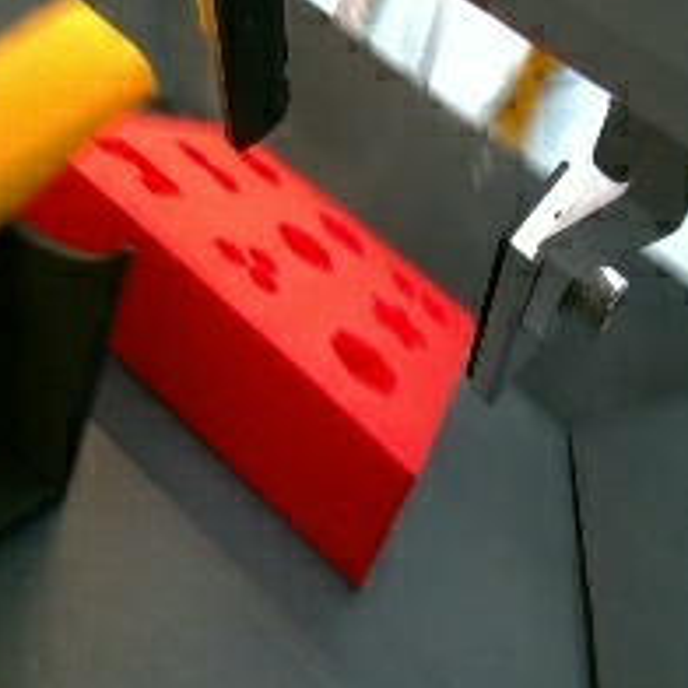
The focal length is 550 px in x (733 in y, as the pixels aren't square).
Could you check which is nearer to the camera, the peg near (22,131) or the board near (265,293)? -> the peg
depth of point (405,605)
(Unit: meters) -> 0.240 m
how about point (142,486), is it farther than 0.5 m from the camera -> no
Camera-to-point (68,647) range? (Unit: meters) -> 0.154 m
Determine whether point (145,644) is located at a distance greater than 0.11 m from the camera. -> yes
